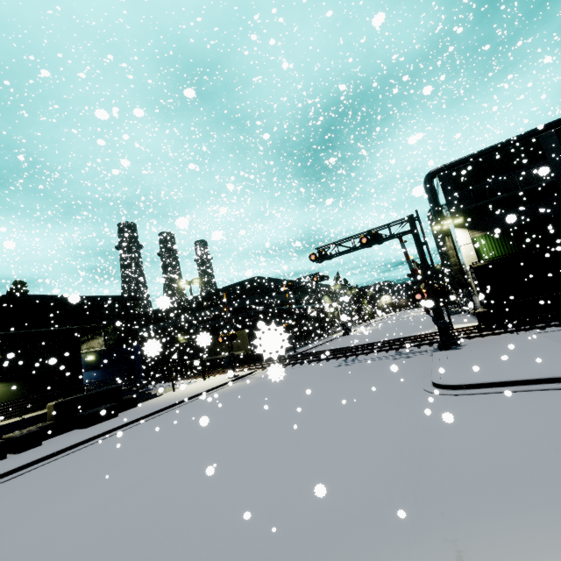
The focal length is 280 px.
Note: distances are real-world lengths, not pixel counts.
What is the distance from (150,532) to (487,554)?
6.05 metres

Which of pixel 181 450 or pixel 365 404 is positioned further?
pixel 365 404

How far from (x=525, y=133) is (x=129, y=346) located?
148 feet

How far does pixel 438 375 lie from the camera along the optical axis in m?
11.8

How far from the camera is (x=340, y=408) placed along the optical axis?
36.8ft

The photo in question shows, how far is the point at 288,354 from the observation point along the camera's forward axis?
3469 cm

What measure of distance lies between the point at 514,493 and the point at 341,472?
3225 mm

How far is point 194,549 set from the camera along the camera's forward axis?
505 cm

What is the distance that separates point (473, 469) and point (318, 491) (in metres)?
4.11

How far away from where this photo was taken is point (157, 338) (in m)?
47.6

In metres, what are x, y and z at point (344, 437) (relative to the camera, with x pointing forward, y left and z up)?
(8.38, -1.90, -4.70)

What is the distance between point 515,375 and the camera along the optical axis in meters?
9.86

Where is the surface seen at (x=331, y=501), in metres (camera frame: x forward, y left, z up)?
(5.56, -1.02, -4.39)

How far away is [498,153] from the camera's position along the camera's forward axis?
84.9 ft

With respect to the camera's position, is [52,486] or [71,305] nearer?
[52,486]

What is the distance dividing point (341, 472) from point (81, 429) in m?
16.9

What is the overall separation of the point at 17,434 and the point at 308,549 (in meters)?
17.2

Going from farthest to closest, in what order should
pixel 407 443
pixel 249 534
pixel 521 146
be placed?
pixel 521 146, pixel 407 443, pixel 249 534

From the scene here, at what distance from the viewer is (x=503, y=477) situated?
523cm

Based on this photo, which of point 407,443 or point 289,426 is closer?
point 407,443

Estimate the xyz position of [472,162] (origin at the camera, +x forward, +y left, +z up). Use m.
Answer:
(26.81, -18.39, 11.27)

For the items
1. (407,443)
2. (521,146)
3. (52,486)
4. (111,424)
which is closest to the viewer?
(407,443)

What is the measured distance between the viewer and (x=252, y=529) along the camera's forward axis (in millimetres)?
5262
